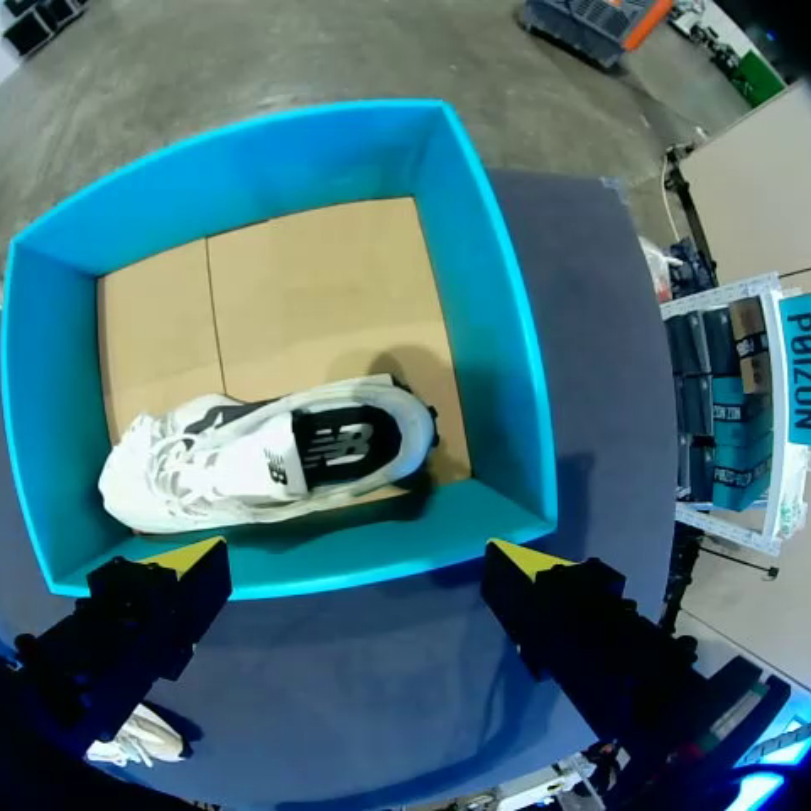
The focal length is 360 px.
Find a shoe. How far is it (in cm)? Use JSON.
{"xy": [217, 463], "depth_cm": 22.9}
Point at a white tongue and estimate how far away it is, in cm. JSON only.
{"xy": [257, 468], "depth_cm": 22.2}
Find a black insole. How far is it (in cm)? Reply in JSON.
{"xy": [343, 443], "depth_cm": 27.2}
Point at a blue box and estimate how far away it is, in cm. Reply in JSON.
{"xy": [239, 176], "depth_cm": 22.5}
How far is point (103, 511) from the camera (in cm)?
27.5
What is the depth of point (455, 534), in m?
0.205
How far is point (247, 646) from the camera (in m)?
0.322
